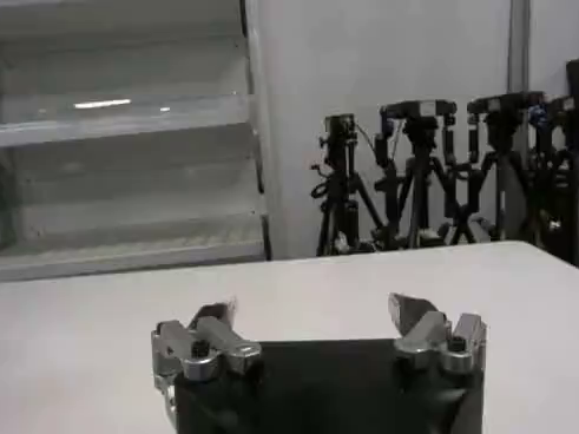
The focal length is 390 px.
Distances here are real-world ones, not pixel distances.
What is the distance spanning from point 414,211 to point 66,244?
1140mm

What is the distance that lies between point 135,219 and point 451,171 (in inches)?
45.22

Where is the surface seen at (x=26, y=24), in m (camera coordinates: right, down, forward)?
(-0.781, -0.572, 1.196)

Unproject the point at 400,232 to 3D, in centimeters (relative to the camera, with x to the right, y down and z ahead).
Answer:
(36.2, 5.2, 125.8)

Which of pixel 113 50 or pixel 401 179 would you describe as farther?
pixel 113 50

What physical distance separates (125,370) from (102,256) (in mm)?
797

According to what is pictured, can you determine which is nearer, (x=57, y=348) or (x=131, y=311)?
(x=57, y=348)

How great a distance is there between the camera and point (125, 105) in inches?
56.47

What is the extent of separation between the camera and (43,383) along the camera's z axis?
412 mm

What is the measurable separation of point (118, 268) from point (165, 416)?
33.77 inches

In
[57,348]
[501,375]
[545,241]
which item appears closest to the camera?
[501,375]

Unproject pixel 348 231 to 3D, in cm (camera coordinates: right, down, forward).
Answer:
(17.1, 4.3, 112.2)

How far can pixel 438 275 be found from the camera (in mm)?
582

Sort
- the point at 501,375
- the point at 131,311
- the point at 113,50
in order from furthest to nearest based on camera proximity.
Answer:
1. the point at 113,50
2. the point at 131,311
3. the point at 501,375

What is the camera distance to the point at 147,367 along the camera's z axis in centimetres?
41.9

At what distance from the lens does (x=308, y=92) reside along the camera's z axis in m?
1.594

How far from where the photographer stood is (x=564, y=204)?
1.240m

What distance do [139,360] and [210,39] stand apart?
1.250 m

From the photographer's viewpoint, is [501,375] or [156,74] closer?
[501,375]

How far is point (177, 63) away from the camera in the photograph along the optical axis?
1414mm

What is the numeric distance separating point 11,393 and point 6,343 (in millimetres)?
138

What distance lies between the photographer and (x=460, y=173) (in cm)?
138.9

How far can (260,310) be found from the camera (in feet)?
1.733
